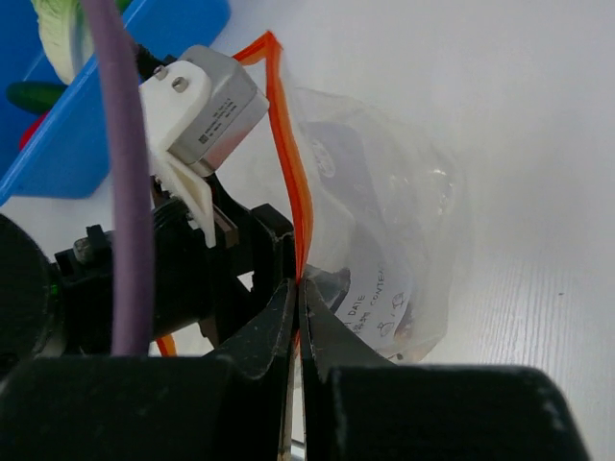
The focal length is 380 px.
please estimate depth for the point at (476,114)
1. 365.1 cm 2. 37.1 cm 3. 79.4 cm 4. 170.3 cm
2. 37.1 cm
Estimate the distance between the camera and the point at (170,310).
1. 17.3 cm 2. 11.7 cm
1. 17.3 cm
What's the distance between the point at (41,145) and the point at (170,310)?
1. 16.1 cm 2. 32.7 cm 3. 66.4 cm
2. 32.7 cm
which of the point at (492,161) and the point at (284,84) does the camera see from farther away
1. the point at (284,84) 2. the point at (492,161)
1. the point at (284,84)
Taking 6 cm as the threshold, is the point at (214,70) beyond it from the camera?
1. Yes 2. No
1. Yes
Would the point at (1,153) be more than 39 cm from the camera in this shot?
1. Yes 2. No
1. Yes
depth from camera for the point at (41,145)
1. 38.6 cm 2. 65.5 cm
1. 38.6 cm
Distance from the point at (1,153) to the point at (284,84)?
1. 77.9 cm 2. 43.6 cm 3. 24.4 cm
2. 43.6 cm
